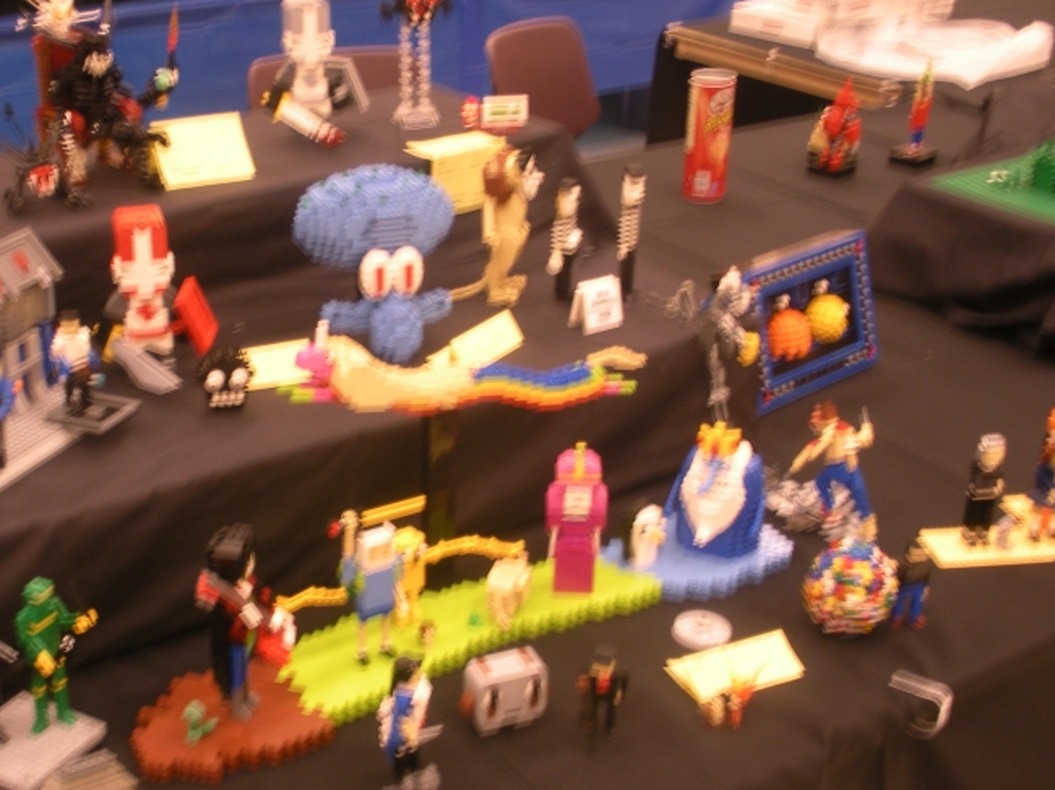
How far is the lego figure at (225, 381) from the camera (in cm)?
157.6
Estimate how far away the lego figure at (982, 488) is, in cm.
160.5
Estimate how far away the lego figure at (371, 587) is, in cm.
140.6
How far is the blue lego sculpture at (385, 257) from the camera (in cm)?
166.5
